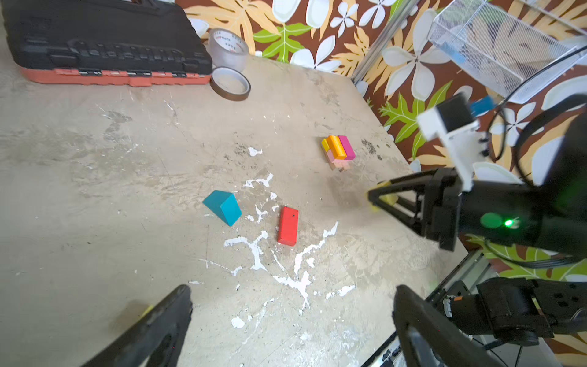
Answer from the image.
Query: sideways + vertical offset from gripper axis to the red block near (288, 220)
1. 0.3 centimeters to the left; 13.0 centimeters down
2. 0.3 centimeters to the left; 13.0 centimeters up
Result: 1.
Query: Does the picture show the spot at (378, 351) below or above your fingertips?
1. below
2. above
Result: 1.
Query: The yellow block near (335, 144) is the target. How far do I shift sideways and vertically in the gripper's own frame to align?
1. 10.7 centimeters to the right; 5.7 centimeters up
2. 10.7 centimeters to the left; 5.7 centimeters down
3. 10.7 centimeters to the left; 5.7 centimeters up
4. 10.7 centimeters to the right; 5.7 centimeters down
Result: 4.
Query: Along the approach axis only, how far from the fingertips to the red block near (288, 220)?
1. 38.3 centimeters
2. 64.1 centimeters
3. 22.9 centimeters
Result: 3.
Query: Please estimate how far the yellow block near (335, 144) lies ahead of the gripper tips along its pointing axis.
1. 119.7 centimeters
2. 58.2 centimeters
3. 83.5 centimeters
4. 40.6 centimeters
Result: 4.
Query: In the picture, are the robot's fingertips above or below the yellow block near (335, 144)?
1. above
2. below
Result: 2.
